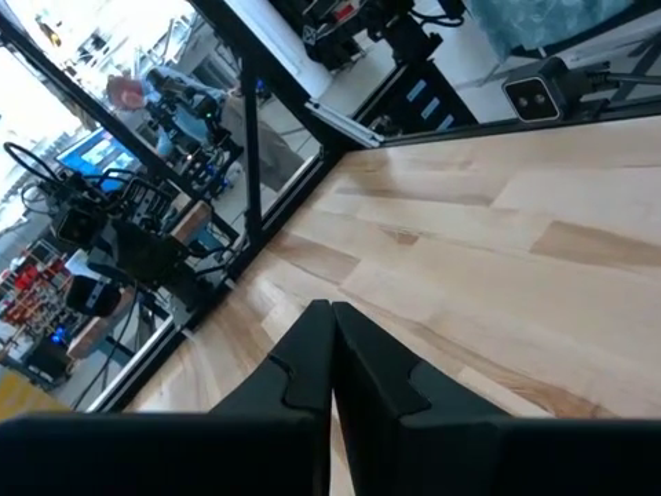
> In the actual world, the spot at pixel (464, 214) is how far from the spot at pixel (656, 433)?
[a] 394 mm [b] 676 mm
[a]
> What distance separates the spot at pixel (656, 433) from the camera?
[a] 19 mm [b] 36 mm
[b]
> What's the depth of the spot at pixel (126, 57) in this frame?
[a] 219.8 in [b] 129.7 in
[b]
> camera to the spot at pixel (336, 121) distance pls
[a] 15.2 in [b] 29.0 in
[b]
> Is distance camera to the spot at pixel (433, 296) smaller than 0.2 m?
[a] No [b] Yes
[a]
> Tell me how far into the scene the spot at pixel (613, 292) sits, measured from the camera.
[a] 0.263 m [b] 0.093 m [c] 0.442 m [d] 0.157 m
[a]
